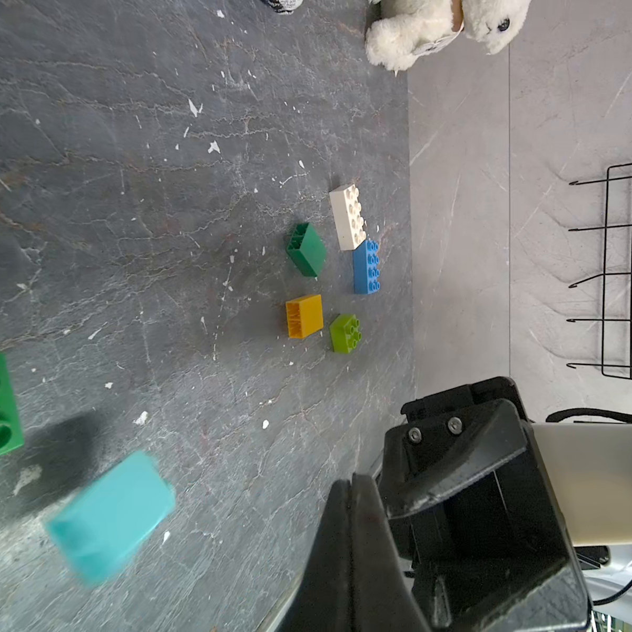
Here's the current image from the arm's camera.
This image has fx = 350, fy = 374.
To touch the light blue lego brick near x=101, y=527, the robot must shift its gripper 0.105 m left, 0.059 m down and 0.030 m forward.
With the gripper as reference, the green brick near x=305, y=248 sits to the left.
